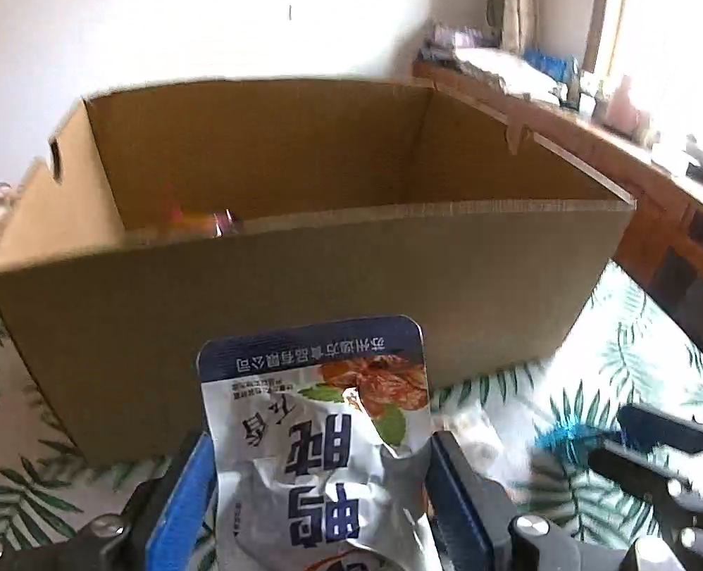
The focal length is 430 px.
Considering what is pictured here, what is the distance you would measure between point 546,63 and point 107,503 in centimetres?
206.7

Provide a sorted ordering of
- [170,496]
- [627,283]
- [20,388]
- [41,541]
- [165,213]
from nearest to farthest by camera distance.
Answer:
[170,496]
[41,541]
[20,388]
[165,213]
[627,283]

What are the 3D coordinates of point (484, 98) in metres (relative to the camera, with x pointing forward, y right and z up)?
(1.656, 0.566, 0.797)

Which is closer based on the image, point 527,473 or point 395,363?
point 395,363

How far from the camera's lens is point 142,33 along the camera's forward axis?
1.447 metres

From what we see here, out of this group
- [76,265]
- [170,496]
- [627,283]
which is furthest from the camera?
[627,283]

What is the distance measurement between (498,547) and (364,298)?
0.107 metres

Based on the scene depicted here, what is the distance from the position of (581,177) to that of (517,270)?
0.345ft

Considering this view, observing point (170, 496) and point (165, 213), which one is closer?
point (170, 496)

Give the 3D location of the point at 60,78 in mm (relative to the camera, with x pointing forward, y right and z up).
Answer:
(1381, -1205, 927)

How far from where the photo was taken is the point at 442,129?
0.364m

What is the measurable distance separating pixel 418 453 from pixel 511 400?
0.523 ft

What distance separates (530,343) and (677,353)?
0.627ft

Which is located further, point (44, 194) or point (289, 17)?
point (289, 17)

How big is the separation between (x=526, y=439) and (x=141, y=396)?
0.201 metres

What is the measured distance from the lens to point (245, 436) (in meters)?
0.110

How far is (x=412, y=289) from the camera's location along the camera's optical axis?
0.171m

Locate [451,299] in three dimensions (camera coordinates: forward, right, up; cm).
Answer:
(18.6, 4.4, -0.6)

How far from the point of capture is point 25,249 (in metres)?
0.126

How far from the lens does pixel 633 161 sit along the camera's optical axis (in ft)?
3.579

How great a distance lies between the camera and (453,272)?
17.5 centimetres

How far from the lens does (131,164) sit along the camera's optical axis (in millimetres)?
304

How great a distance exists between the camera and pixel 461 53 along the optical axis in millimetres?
1670
